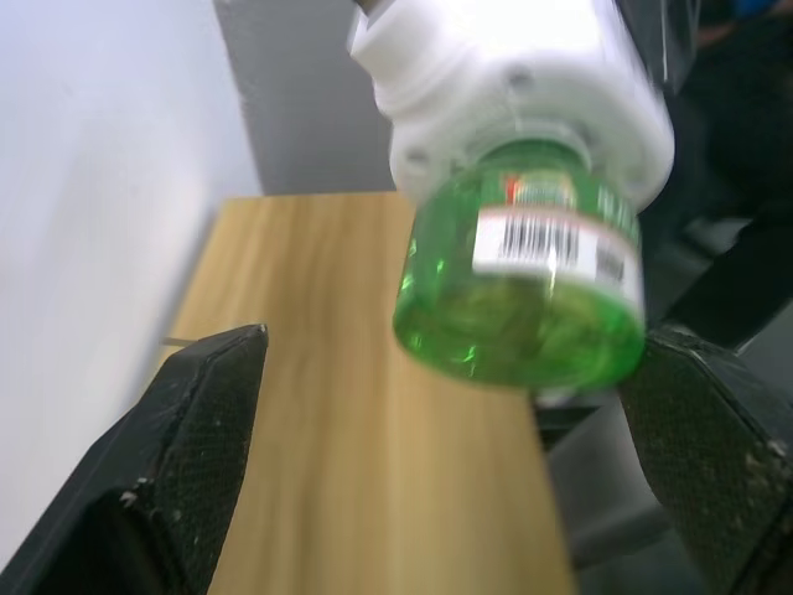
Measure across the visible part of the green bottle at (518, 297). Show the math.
Actual span ≈ 4.5 cm
Edges: (518, 141), (518, 384)
Span in pixels = 384 - 141 = 243 px
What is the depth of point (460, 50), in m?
0.087
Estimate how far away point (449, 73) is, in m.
0.089
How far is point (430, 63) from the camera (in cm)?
9.0
